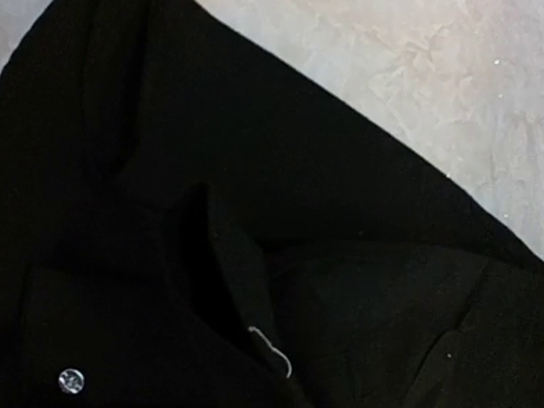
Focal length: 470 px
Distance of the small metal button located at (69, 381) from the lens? Roughly 18.4 cm.
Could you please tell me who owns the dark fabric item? I'm sorry, but I can't tell who owns it from this photo.
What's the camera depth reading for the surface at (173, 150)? Roughly 20.3 cm.
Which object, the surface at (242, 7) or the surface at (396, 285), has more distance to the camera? The surface at (396, 285).
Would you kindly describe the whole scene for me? A dark piece of clothing lies across most of the view, with folds and an opening near the middle. A shiny round fastener is at the lower left, and a short pale thread or cord curves near the bottom centre. The surface behind it is pale with a mottled pattern.
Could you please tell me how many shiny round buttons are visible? There is one shiny round button visible.
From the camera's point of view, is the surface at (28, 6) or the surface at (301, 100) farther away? The surface at (301, 100).
